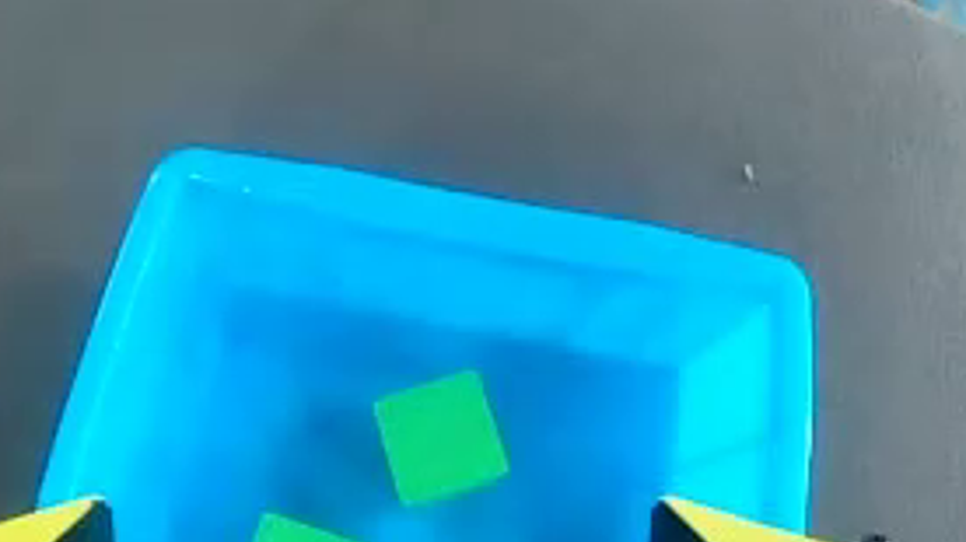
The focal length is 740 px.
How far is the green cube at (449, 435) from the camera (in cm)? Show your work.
Actual size ≈ 2.9 cm
Opposite edges: (386, 456), (493, 422)
Size in pixels = √((493 - 386)² + (456 - 422)²) = 112 px
Distance from the camera = focal length × actual size / size in pixels = 740 × 2.9 / 112 = 19.2 cm
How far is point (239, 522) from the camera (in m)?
0.206
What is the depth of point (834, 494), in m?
0.212
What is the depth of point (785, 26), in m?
0.292
